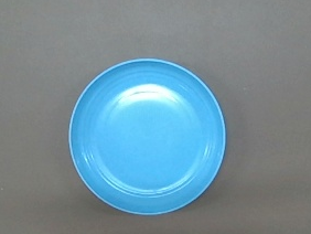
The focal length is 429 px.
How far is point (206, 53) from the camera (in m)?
0.552
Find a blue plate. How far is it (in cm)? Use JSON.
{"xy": [146, 137], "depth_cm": 55.5}
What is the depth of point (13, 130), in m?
0.564
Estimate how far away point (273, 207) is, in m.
0.572
